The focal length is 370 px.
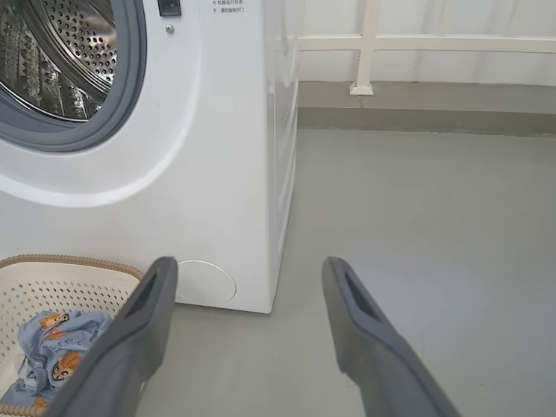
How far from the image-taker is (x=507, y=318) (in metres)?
0.601

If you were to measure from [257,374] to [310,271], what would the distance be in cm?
21.6

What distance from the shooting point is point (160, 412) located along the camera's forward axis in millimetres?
473

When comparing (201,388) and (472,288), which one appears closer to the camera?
(201,388)

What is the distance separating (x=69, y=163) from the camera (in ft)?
1.500

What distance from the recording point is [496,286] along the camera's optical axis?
651mm

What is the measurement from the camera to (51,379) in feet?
1.324

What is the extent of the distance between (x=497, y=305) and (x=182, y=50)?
23.72 inches

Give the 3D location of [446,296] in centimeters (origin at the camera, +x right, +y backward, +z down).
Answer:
(27.4, -63.4, 14.5)

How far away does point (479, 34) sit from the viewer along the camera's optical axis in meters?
1.062

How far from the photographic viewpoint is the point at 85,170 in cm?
46.0

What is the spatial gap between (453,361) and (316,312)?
0.655 feet

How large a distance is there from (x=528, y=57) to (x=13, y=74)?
1.305m

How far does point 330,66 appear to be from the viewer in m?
1.162

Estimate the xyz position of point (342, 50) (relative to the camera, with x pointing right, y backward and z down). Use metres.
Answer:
(0.181, -1.074, -0.452)

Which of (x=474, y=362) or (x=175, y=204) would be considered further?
(x=474, y=362)

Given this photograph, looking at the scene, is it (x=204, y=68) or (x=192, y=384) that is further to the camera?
(x=192, y=384)
